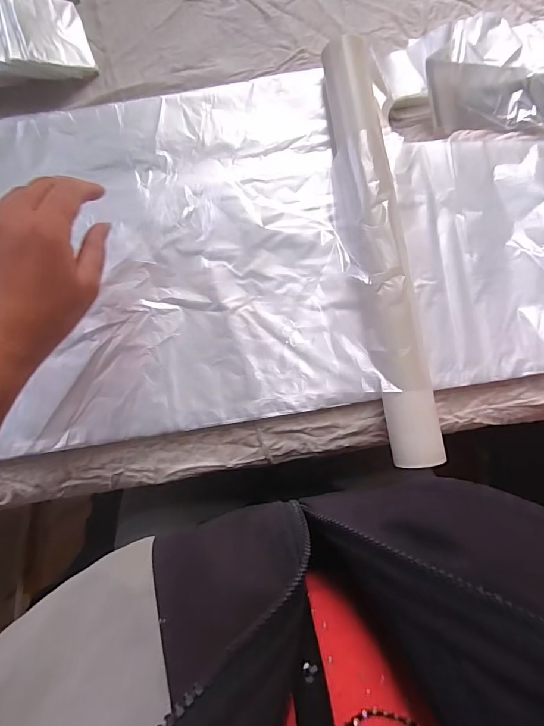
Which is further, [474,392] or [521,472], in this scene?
[521,472]

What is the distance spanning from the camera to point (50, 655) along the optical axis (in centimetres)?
19.2

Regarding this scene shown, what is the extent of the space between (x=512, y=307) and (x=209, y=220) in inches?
10.77

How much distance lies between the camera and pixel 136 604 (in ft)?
0.660

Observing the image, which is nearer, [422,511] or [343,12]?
[422,511]

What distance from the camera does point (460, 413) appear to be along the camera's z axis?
362 millimetres

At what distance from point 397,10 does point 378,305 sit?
310 mm

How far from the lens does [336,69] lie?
0.345 metres

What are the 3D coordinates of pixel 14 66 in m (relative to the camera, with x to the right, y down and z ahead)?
(-0.239, -0.276, 0.364)

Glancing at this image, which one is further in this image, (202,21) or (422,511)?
(202,21)

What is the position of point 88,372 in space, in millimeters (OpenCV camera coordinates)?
(-160, 7, 365)

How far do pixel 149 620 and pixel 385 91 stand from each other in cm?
41.9

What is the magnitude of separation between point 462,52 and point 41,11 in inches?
15.76

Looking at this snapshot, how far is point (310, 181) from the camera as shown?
1.213 feet

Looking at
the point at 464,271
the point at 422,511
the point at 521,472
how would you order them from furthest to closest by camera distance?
the point at 521,472 → the point at 464,271 → the point at 422,511

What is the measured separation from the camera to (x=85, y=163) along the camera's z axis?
1.245 feet

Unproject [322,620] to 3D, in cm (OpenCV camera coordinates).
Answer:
(2.6, 12.9, 22.5)

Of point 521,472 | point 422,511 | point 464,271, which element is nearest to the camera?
point 422,511

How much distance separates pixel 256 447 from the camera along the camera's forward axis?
1.207 ft

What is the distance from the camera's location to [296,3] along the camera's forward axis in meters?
0.387

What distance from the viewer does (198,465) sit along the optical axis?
1.214 ft

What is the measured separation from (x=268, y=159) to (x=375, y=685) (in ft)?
1.244

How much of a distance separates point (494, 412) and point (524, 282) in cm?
11.4
